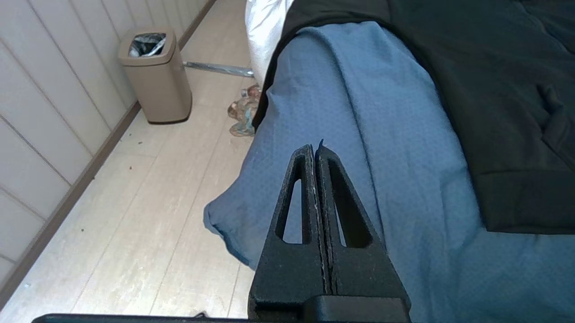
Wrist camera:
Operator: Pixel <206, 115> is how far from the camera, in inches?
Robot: ~49.6 inches
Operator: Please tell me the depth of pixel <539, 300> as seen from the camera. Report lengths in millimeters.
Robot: ~347 millimeters
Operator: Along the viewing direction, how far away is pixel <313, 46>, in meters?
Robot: ~0.480 meters
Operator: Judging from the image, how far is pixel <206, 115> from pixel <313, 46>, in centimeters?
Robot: ~87.0 centimeters
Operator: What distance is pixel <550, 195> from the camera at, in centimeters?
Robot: ~31.1 centimeters
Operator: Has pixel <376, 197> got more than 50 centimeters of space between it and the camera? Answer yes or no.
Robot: no
